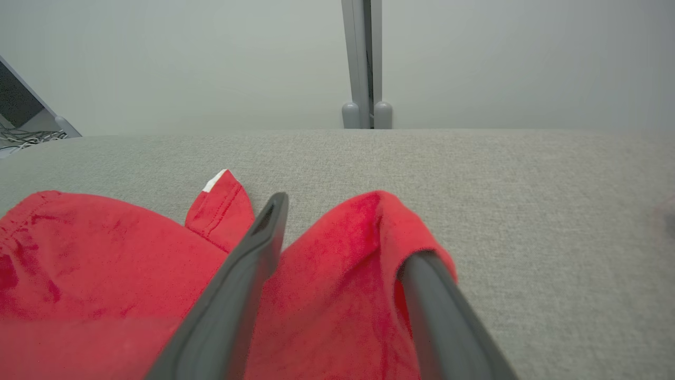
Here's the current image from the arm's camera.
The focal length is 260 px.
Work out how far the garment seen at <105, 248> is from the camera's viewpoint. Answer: 6.1 in
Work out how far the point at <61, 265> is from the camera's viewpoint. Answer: 5.8 in
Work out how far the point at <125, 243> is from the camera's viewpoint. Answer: 6.2 in
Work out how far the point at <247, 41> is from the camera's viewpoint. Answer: 20.1 in
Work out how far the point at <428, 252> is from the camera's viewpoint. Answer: 3.1 in
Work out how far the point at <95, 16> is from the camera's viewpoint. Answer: 21.0 in
